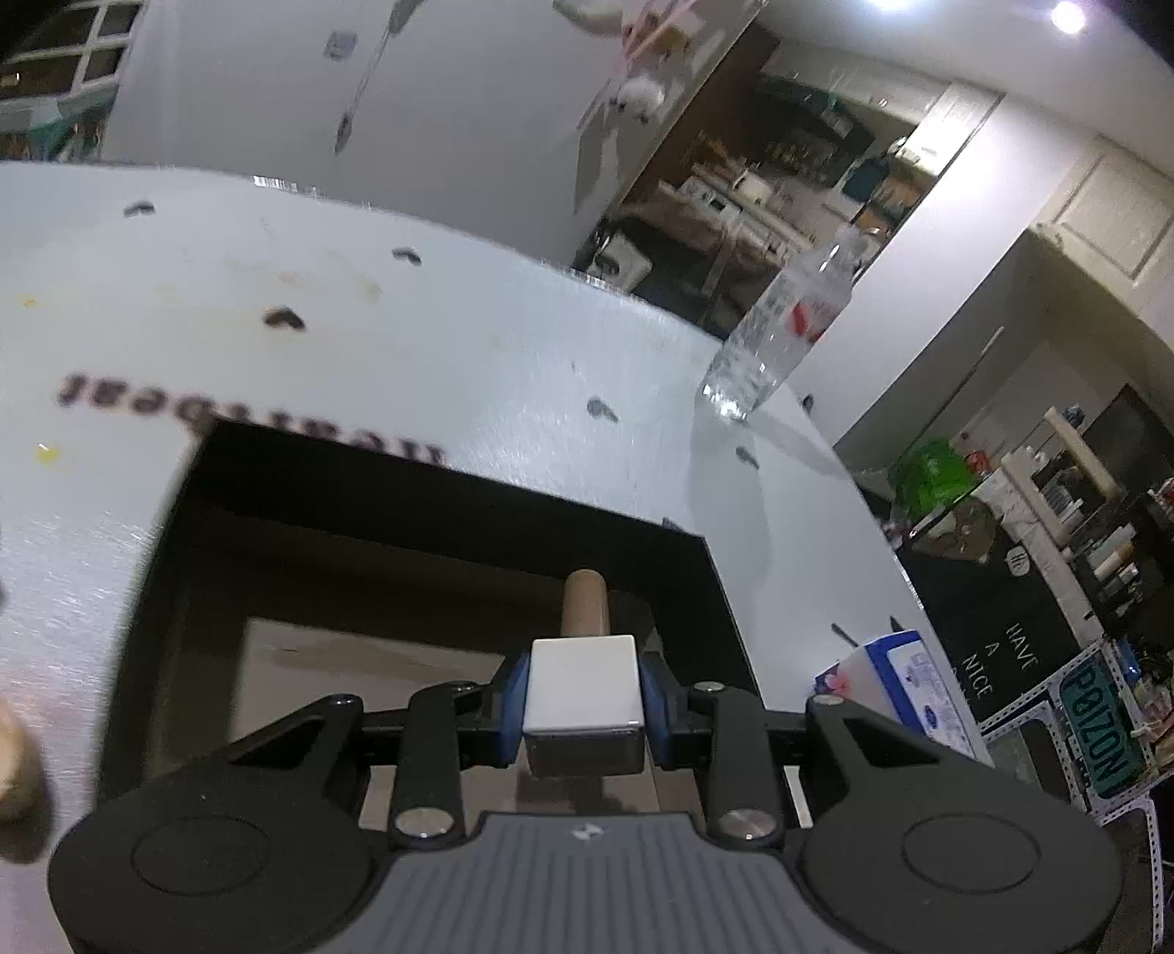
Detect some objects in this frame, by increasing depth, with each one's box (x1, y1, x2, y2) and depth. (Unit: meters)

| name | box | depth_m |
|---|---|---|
| black open box | [98, 420, 756, 799] | 0.178 |
| blue and white box | [815, 630, 974, 757] | 0.274 |
| clear plastic bottle | [701, 225, 867, 420] | 0.432 |
| black sign | [899, 528, 1080, 721] | 1.148 |
| green plastic bag | [889, 440, 978, 524] | 1.615 |
| beige round object | [733, 171, 774, 205] | 2.241 |

